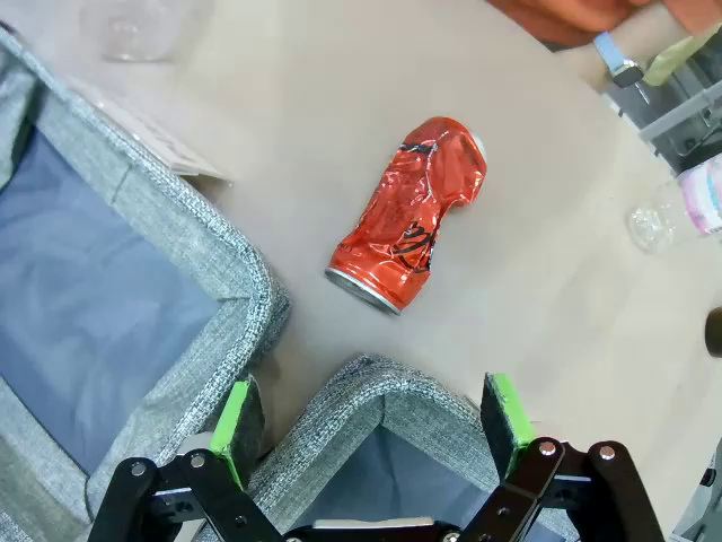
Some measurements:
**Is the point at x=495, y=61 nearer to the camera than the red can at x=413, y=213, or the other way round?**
It looks like the red can at x=413, y=213 is nearer.

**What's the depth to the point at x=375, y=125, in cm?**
Close to 28.0 centimeters.

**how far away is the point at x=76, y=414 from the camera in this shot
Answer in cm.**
It's roughly 21.9 centimeters from the lens.

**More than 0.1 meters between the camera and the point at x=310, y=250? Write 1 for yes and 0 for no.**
1

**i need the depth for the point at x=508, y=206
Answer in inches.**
Looks like 11.3 inches.

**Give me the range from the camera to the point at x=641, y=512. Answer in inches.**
2.5 inches, roughly.

